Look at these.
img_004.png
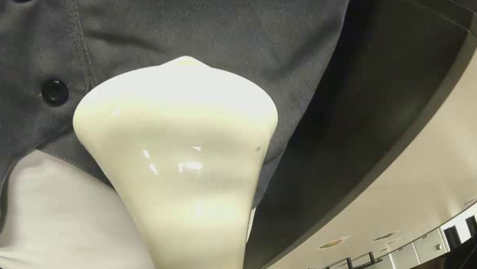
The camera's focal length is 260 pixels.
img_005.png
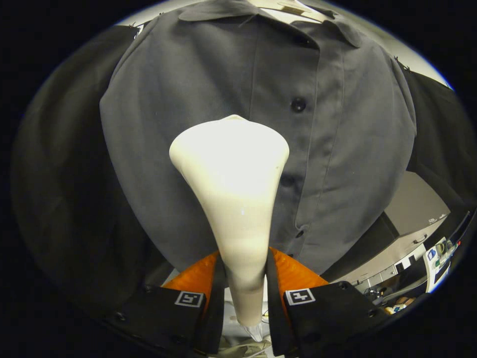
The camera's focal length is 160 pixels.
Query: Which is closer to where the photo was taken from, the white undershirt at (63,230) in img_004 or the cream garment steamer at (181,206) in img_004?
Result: The cream garment steamer.
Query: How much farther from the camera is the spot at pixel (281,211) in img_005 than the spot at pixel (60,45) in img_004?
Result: 4.4 inches.
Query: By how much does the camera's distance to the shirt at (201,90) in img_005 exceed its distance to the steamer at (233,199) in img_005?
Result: Approx. 1.2 inches.
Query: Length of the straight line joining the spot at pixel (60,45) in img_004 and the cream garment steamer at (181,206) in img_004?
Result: Approx. 4.6 inches.
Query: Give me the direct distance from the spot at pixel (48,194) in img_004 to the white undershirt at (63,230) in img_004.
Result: Approx. 2.0 inches.
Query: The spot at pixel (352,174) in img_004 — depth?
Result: Approx. 7.1 inches.
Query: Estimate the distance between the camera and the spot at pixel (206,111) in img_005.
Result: Approx. 6.1 inches.
